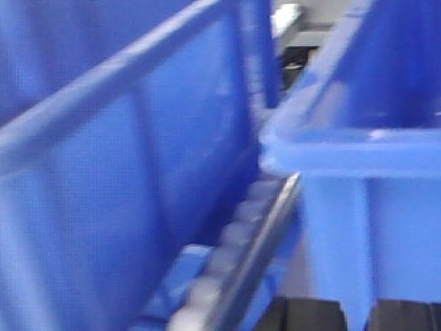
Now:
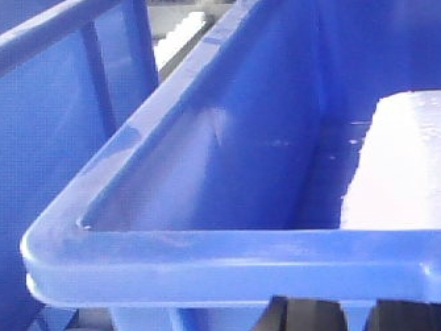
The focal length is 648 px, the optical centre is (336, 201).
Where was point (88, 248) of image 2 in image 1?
[310, 135]
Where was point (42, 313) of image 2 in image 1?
[201, 232]
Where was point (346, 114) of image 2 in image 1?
[434, 89]
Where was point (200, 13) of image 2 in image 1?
[292, 5]
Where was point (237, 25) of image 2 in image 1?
[369, 4]
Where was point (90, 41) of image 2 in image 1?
[236, 21]
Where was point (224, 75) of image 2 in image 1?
[362, 42]
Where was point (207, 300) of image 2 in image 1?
[391, 169]
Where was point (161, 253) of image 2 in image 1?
[362, 140]
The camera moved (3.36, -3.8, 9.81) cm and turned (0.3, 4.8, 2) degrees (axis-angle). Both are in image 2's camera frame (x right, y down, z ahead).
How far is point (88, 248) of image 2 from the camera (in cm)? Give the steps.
Match in image 1: (310, 135)
Lens distortion: small
With the camera's turn undone = (310, 135) rotated by (-0.3, -4.8, -2) degrees = (253, 140)
Shift in x = 253 - 88 = 165 px
Pixels from centre = 253 - 336 = -83 px
Depth = (focal length × move right - pixels from centre × move ahead) / shift = (648 × 3.36 - (-83) × 9.81) / 165 = (2177.28 - (-814.23)) / 165 = 2991.51 / 165 = 18.1 cm
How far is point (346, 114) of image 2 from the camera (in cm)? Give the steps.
Match in image 1: (434, 89)
Lens distortion: small
With the camera's turn undone = (434, 89) rotated by (-0.3, -4.8, -2) degrees = (375, 91)
Shift in x = 375 - 346 = 29 px
Pixels from centre = 375 - 336 = 39 px
Depth = (focal length × move right - pixels from centre × move ahead) / shift = (648 × 3.36 - 39 × 9.81) / 29 = (2177.28 - 382.59) / 29 = 1794.69 / 29 = 61.9 cm
